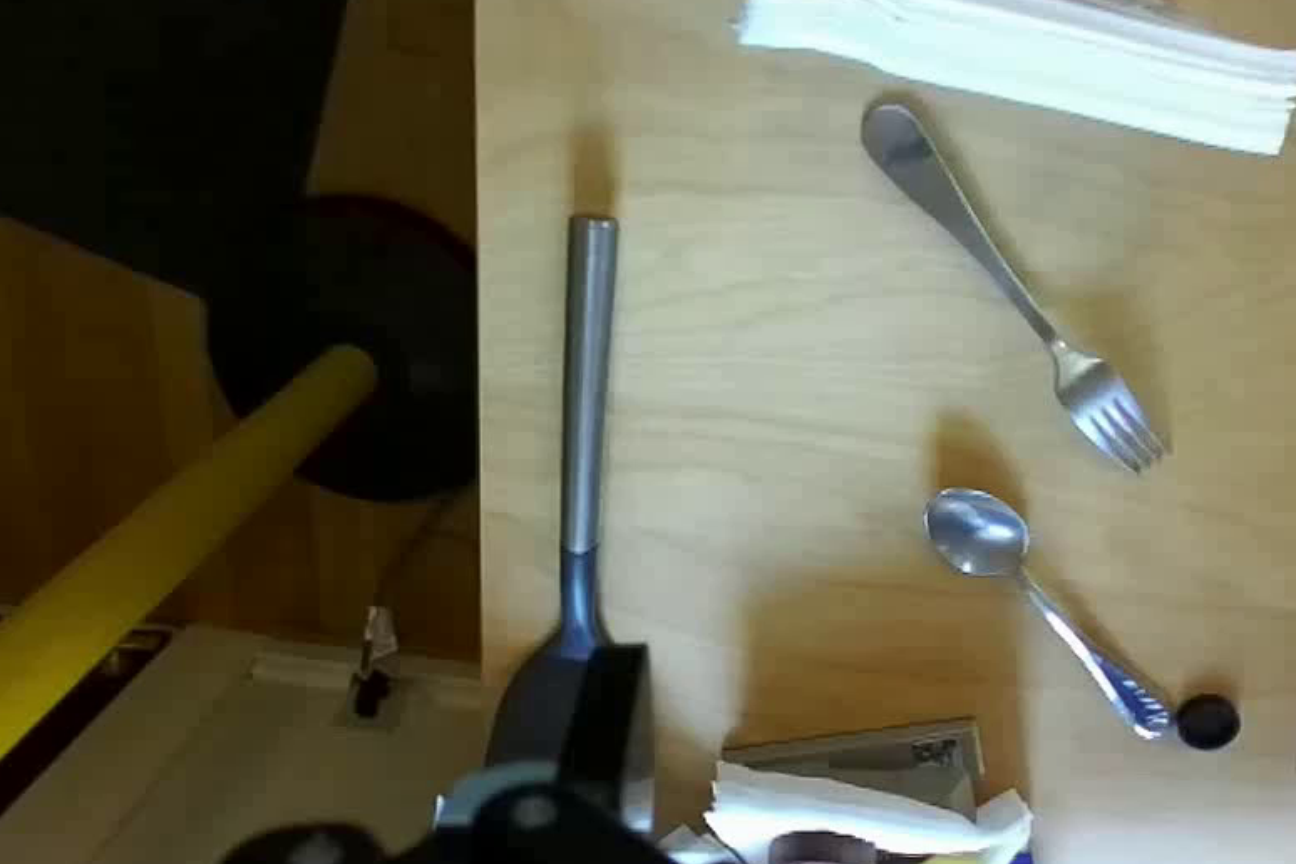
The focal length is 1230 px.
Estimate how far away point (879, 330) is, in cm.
56.7
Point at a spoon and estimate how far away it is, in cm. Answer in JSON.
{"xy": [975, 528], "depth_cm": 58.5}
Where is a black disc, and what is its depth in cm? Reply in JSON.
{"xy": [357, 277], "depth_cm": 132.2}
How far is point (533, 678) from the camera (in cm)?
65.7
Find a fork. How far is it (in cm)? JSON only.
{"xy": [1094, 394], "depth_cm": 55.5}
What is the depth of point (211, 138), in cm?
130.9
